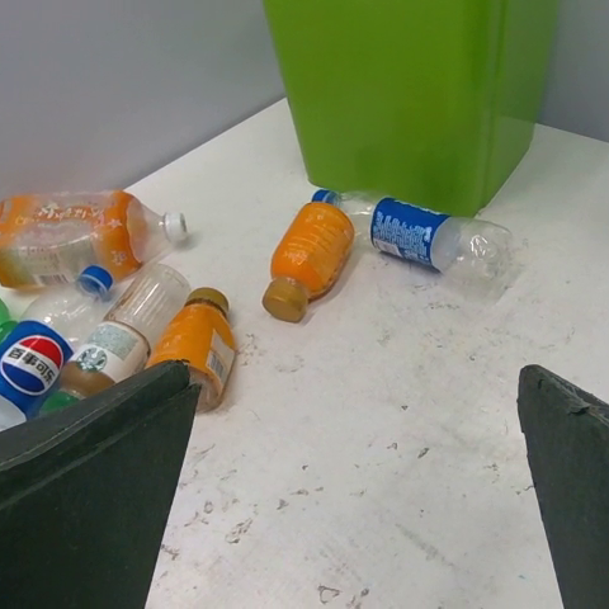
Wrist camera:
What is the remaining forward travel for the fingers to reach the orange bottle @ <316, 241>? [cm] Still 30.3 centimeters.
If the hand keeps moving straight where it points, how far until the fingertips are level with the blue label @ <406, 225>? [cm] Roughly 32.3 centimeters ahead of the tips.
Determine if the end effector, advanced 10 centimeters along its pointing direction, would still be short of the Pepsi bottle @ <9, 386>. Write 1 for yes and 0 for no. 1
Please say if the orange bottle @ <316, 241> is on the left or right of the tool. Left for the orange bottle @ <316, 241>.
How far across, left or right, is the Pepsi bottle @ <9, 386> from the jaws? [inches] 11.4 inches left, more or less.
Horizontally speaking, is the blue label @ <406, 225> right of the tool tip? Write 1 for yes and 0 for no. 1
